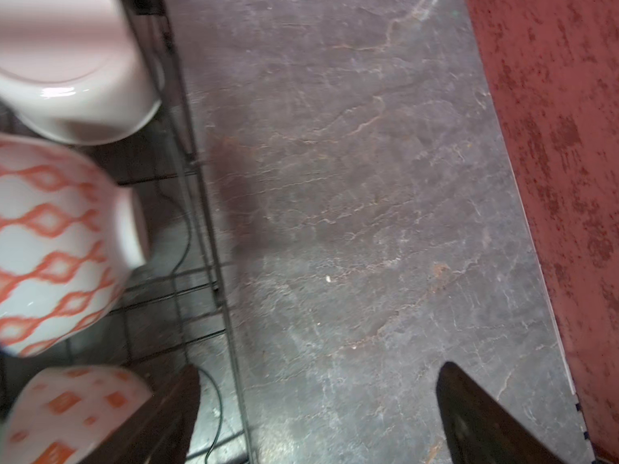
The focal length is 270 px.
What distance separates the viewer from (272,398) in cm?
23.9

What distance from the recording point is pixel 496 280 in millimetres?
315

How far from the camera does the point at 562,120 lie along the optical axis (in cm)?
34.5

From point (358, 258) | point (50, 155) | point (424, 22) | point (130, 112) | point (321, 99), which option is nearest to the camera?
point (50, 155)

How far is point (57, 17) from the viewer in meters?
0.178

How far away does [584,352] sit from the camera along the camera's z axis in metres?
0.353

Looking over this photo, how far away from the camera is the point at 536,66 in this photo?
0.366m

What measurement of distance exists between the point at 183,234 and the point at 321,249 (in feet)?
0.410

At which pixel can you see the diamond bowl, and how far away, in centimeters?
(28, 241), 12.2 centimeters

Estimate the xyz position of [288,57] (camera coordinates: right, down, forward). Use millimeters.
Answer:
(-23, -184, 304)

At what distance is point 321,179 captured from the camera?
11.31 inches

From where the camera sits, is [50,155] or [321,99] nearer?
[50,155]

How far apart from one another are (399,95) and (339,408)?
0.329 m

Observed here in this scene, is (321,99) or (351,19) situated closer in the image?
(321,99)

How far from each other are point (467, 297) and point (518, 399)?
11.4 cm

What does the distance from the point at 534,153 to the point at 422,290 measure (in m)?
0.277

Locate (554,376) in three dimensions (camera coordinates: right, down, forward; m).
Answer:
(0.282, 0.155, 0.309)

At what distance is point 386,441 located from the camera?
0.836 feet
